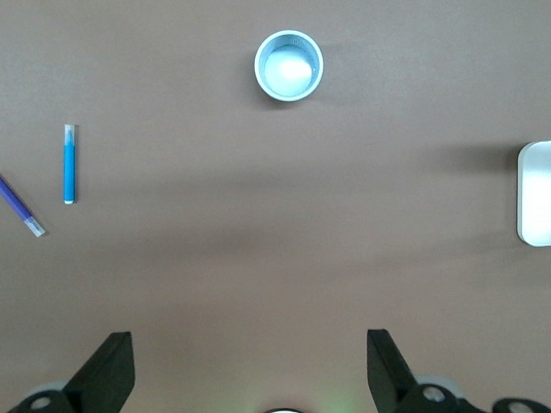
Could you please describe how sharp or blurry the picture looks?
Fairly sharp and clear
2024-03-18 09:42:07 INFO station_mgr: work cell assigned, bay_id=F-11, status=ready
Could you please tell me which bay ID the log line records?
F-11
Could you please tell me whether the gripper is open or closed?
Open
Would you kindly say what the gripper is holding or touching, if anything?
The gripper isn't holding or touching anything.
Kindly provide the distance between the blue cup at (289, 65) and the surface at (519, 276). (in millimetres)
516 millimeters.
